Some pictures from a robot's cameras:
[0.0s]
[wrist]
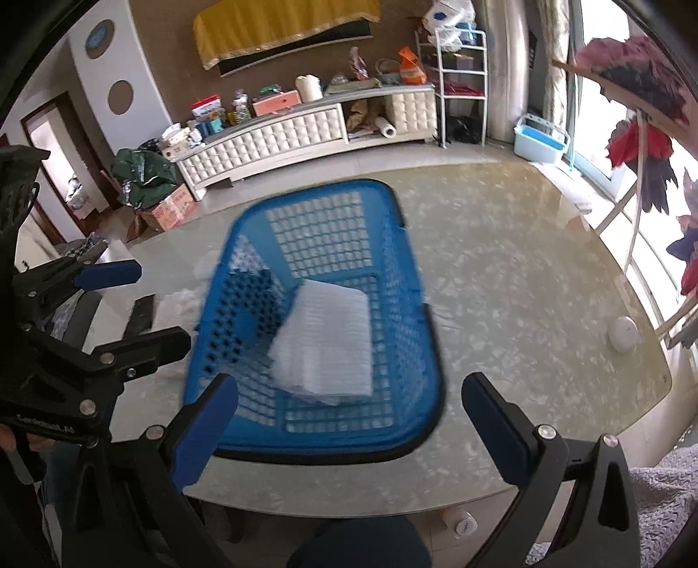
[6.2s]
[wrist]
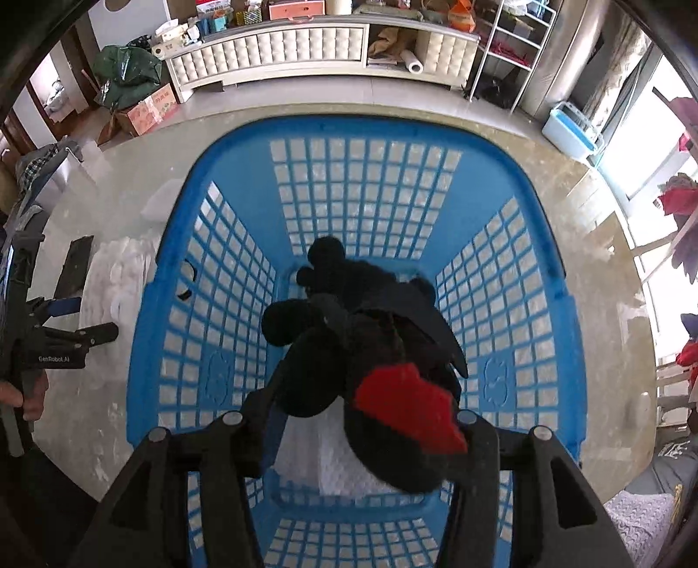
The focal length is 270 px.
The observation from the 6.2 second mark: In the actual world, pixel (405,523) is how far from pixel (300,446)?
102 millimetres

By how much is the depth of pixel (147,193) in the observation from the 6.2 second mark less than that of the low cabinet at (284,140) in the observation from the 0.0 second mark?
1049 millimetres

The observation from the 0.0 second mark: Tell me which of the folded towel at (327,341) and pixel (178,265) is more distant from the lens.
pixel (178,265)

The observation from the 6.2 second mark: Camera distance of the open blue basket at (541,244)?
106 millimetres

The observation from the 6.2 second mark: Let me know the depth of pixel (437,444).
63 millimetres

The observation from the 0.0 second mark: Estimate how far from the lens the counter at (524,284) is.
310 millimetres

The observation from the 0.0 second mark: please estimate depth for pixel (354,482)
216 millimetres

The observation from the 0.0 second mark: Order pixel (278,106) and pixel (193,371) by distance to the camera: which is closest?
pixel (193,371)

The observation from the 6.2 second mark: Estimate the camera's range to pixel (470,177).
131 millimetres

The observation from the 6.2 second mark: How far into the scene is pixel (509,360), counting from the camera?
127 millimetres

